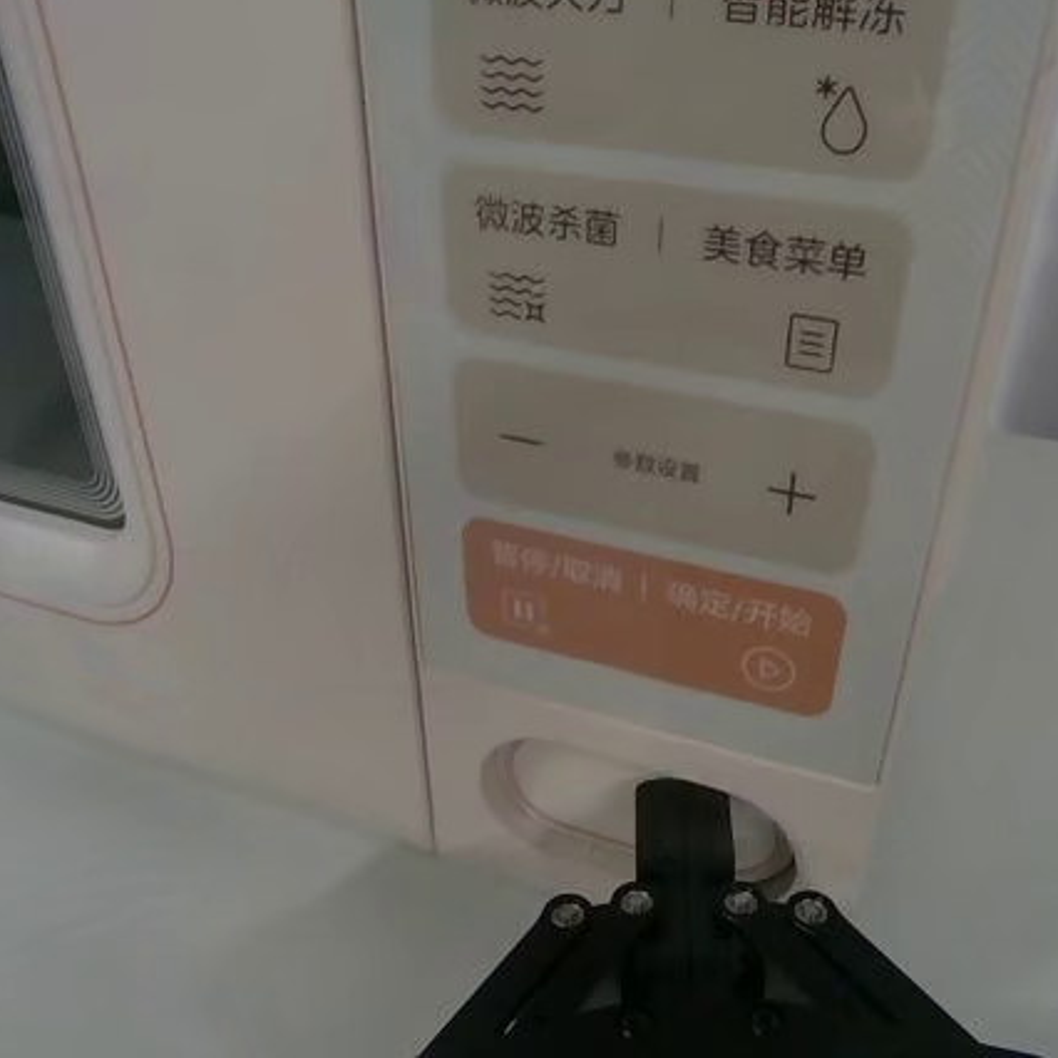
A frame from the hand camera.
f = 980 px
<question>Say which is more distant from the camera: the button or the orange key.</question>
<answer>The button.</answer>
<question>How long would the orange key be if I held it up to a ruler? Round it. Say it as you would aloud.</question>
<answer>Six centimetres.</answer>
